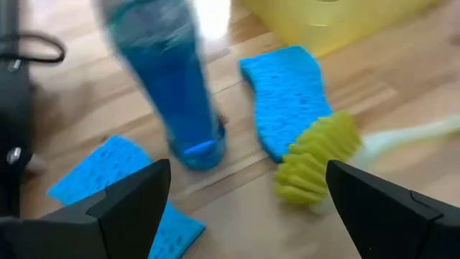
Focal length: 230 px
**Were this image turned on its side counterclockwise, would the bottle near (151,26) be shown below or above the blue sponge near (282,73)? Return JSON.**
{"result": "below"}

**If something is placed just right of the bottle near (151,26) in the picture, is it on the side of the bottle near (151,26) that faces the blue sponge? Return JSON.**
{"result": "yes"}

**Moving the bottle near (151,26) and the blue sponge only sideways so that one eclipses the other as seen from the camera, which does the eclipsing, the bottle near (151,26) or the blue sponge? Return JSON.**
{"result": "the bottle"}

